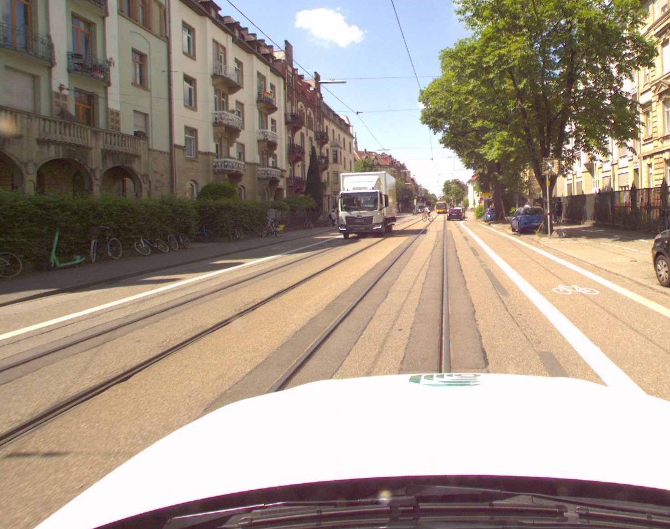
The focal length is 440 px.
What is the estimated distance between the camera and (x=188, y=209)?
818 inches

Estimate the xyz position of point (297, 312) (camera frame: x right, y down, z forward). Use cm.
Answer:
(-47, 67, 697)

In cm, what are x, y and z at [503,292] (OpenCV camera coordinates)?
(292, 51, 731)

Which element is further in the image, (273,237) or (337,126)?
(337,126)

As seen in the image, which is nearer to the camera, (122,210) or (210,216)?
(122,210)

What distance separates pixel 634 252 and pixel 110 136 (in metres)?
24.4

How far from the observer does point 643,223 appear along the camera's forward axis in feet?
57.0

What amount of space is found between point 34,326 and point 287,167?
43.9 meters

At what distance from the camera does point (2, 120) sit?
706 inches

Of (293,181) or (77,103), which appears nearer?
(77,103)

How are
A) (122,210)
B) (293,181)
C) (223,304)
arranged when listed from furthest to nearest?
(293,181), (122,210), (223,304)

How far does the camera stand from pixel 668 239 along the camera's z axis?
270 inches

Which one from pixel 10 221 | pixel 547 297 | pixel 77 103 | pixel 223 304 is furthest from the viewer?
pixel 77 103

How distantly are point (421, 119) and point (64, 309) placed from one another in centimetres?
3181

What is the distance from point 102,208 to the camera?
1625 centimetres

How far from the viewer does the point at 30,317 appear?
28.6 feet

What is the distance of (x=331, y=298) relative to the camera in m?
7.95

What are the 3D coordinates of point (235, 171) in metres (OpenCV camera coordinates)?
(-7.15, -7.04, 35.71)

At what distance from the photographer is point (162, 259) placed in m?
16.6

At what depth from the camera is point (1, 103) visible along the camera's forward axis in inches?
776

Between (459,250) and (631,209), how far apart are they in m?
10.7

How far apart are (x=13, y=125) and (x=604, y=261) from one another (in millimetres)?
20262

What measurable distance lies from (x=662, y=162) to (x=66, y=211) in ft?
102
